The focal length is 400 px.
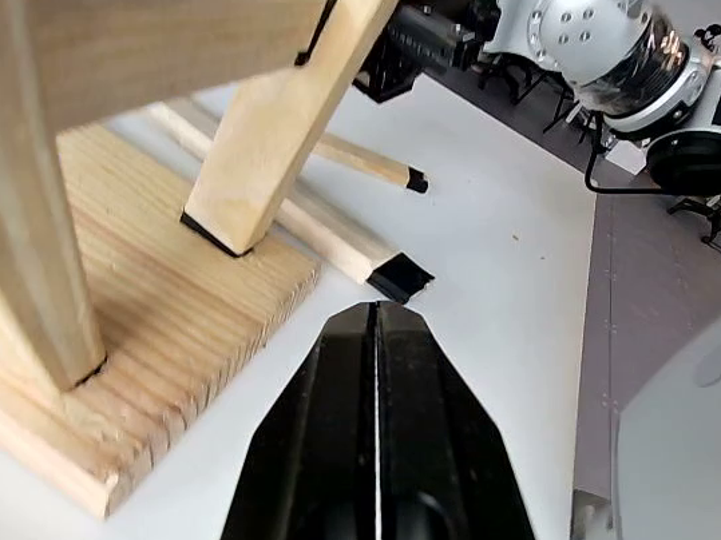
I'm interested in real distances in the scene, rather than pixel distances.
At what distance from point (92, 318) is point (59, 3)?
0.299ft

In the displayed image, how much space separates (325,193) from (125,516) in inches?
9.28

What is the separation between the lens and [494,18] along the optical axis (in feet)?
0.75

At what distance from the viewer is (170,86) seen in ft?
0.37

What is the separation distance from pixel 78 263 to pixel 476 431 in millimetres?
112

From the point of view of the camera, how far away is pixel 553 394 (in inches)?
9.99

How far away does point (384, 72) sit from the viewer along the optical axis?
0.696ft

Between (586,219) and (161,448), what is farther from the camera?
(586,219)

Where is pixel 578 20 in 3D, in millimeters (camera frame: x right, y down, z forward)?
(126, -144, 240)

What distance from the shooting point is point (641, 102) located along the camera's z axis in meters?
0.28

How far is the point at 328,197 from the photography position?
0.31m

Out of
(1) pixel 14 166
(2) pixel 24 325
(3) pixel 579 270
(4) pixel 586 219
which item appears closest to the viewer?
(1) pixel 14 166

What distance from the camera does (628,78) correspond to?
261mm

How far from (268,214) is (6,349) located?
115 millimetres

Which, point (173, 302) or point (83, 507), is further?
point (173, 302)

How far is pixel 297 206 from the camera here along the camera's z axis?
268mm

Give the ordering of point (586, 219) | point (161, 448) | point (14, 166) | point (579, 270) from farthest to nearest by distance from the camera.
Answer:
point (586, 219) > point (579, 270) > point (161, 448) > point (14, 166)

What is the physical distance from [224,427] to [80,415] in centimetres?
5.3

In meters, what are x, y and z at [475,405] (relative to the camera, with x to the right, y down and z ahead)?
(0.018, 0.022, 0.064)

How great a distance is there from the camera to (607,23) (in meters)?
0.24

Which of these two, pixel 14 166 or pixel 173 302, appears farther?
pixel 173 302

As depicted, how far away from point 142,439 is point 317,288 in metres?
0.13

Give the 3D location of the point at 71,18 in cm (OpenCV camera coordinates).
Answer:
(-5.6, -4.9, 8.1)
